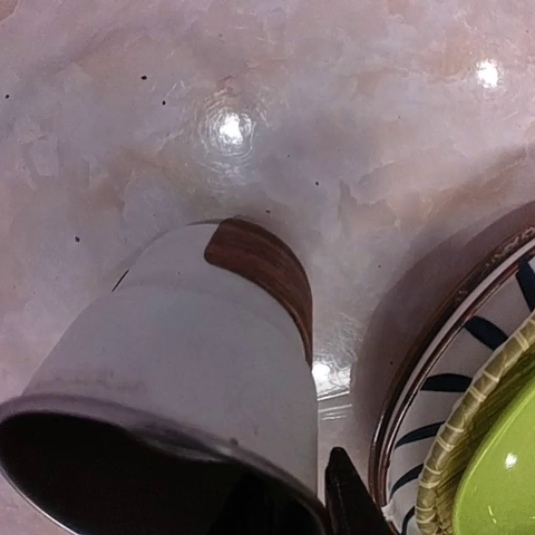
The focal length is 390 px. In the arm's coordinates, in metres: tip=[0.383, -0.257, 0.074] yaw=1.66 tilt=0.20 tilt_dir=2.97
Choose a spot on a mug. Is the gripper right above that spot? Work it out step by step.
Mug: pixel (169, 409)
Going straight down, the gripper lands at: (287, 354)
Error right in the picture ≈ -0.022 m
Error up in the picture ≈ 0.035 m, after correcting for the viewing angle (in raw pixels, the point is below the landing spot)
Picture right, in the arm's axes = (cos(yaw), sin(yaw)) = (cos(1.66), sin(1.66)) = (-0.089, 0.996)
Picture up, in the arm's axes = (-sin(yaw), cos(yaw)) = (-0.996, -0.089)
Move = error right × picture right + error up × picture up = -0.022 × (-0.089, 0.996) + 0.035 × (-0.996, -0.089) = (-0.033, -0.025) m
Goal = tip + move = (0.383, -0.257) + (-0.033, -0.025) = (0.350, -0.282) m
Distance to move = √((-0.033)² + (-0.025)²) = 0.041 m
Lined up (within 0.02 m)? 0.041 ≥ 0.02, so no
